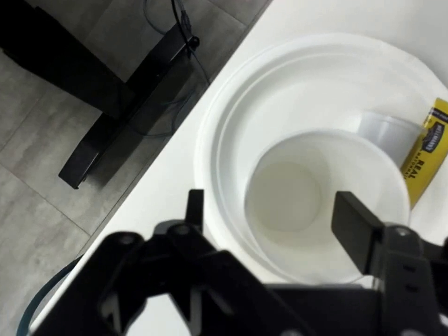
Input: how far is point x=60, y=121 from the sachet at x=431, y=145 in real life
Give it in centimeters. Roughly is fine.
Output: 118
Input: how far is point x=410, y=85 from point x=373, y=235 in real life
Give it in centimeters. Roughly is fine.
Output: 21
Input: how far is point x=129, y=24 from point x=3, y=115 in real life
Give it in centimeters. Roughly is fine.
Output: 56
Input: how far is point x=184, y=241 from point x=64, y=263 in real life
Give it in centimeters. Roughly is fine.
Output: 123
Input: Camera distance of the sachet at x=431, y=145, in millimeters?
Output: 284
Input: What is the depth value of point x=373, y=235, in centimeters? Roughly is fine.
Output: 13
